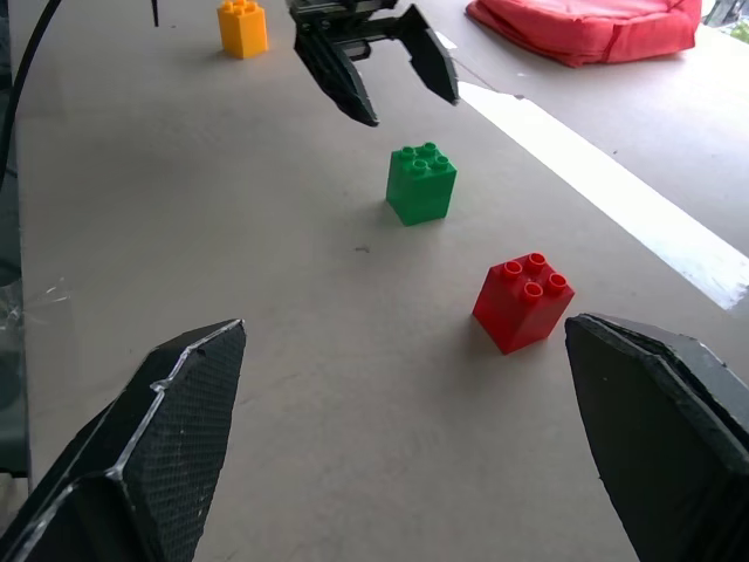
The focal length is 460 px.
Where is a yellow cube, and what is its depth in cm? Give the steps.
Position in the image: (244, 28)
Edges: (220, 30), (265, 26)
Size in pixels = √((265 - 220)² + (30 - 26)²) = 45 px
Real size ≈ 4.2 cm
Distance from the camera = focal length · real size / size in pixels = 460 · 4.2 / 45 = 42.9 cm
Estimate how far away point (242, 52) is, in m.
0.42
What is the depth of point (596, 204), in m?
0.32
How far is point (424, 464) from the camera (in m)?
0.19
